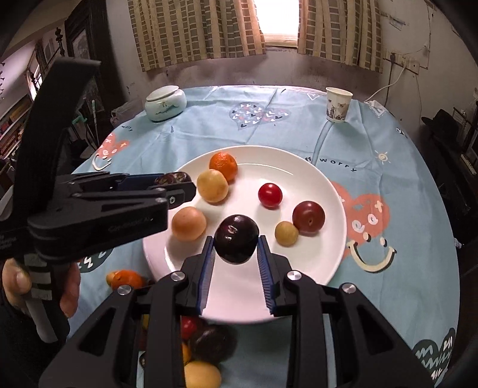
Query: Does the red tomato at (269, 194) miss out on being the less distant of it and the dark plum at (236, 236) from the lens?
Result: Yes.
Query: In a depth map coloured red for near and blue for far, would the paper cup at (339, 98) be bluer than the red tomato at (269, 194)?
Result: Yes.
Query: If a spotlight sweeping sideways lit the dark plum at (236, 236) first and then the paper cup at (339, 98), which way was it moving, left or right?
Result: Right.
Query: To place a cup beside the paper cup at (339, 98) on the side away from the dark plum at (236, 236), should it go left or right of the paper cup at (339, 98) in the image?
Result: Right.
